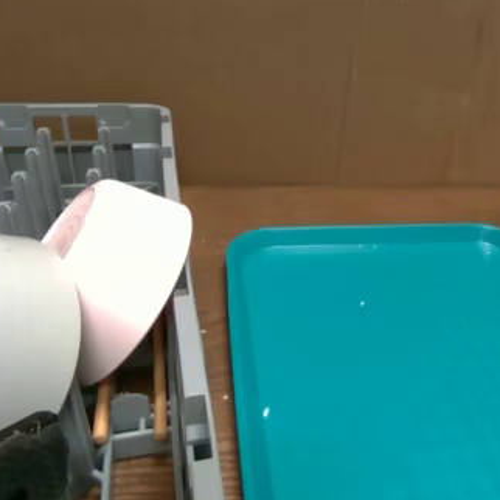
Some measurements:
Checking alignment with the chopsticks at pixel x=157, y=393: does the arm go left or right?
left
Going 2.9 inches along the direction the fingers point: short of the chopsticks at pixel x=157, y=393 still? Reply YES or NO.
YES
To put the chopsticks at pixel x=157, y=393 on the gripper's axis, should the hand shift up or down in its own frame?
down
